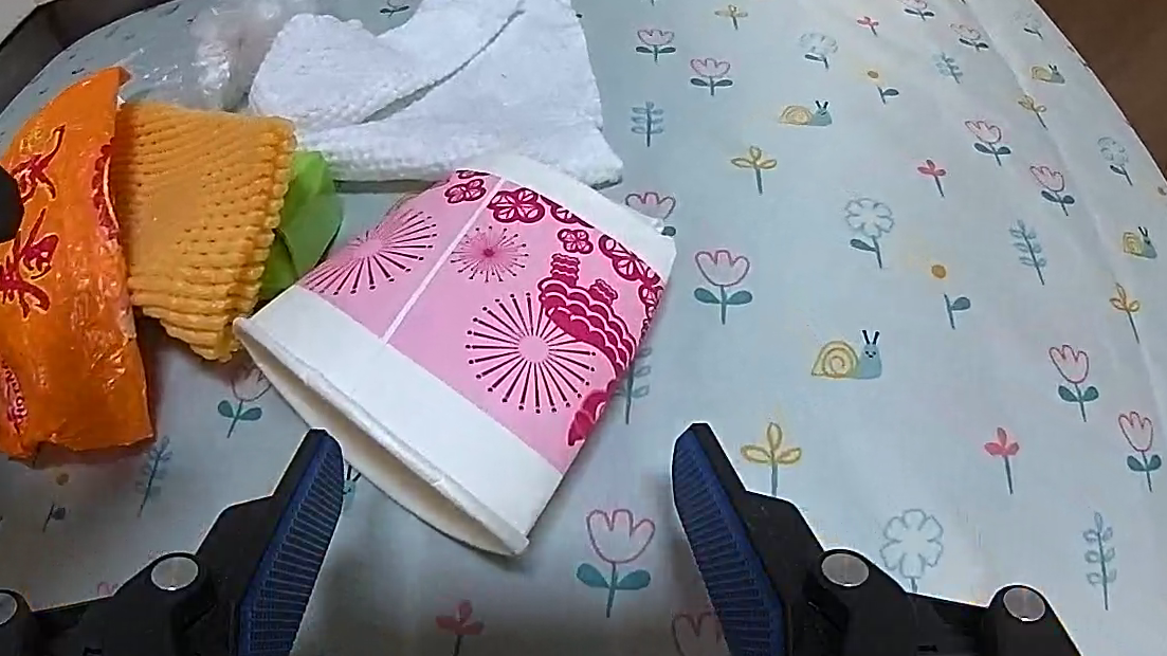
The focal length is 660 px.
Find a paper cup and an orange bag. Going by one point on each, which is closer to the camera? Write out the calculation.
Paper cup: pixel (459, 344), depth ≈ 13.1 cm
Orange bag: pixel (54, 339), depth ≈ 15.8 cm
Depths: 13.1 < 15.8
Closer to the camera: paper cup
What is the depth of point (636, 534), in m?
0.14
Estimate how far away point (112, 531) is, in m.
0.15
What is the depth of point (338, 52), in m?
0.23
